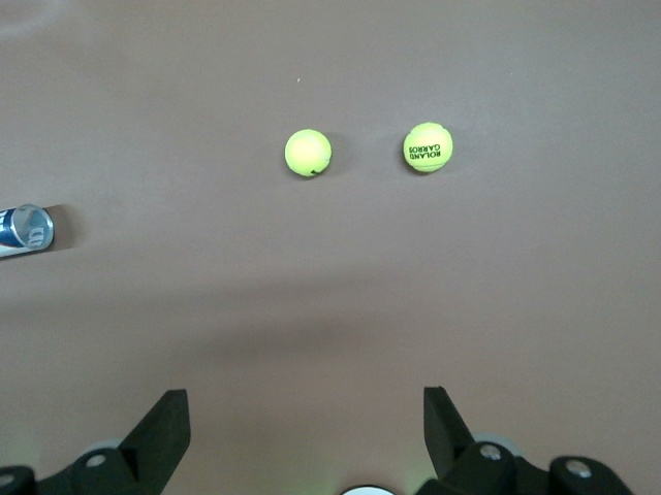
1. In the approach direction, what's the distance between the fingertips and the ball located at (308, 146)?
~0.418m
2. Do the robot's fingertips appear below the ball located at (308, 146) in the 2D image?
yes
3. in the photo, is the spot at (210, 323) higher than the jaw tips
yes
